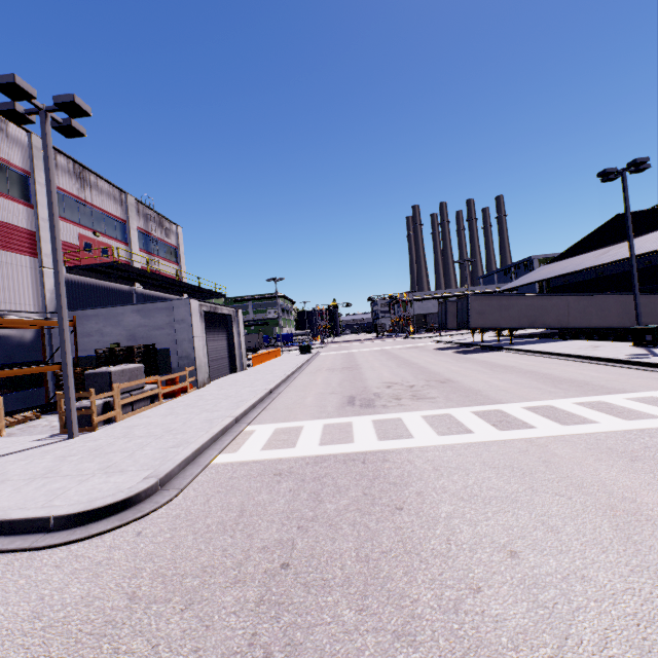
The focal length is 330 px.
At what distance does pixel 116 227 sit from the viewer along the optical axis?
25.0m

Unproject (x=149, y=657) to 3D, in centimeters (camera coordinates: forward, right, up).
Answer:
(284, -155, -284)

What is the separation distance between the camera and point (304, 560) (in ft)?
12.7

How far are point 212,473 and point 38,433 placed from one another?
904cm

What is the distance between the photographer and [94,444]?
8758 mm

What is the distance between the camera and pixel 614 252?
26125 mm

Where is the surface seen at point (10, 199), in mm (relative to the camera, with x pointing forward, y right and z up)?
(16781, -16231, 6581)

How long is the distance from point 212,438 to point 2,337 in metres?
14.7

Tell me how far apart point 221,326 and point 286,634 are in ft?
71.3

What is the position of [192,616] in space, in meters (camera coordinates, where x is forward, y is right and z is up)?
(3.23, -1.34, -2.82)

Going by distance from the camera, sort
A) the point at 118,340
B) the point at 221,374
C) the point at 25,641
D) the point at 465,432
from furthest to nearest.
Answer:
the point at 221,374
the point at 118,340
the point at 465,432
the point at 25,641

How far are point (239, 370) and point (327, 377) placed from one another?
9002mm

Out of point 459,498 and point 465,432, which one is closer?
point 459,498

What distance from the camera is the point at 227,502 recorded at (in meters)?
5.46

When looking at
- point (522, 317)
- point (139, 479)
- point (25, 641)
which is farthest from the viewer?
point (522, 317)

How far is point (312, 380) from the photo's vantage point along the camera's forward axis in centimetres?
1853

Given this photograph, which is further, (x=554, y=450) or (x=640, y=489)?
(x=554, y=450)

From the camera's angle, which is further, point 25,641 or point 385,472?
point 385,472

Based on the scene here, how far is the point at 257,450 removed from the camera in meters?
7.82

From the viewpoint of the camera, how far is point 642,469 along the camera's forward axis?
5219 mm

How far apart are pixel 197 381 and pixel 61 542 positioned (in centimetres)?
1336

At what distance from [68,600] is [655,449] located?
29.5 ft

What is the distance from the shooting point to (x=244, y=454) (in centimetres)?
763
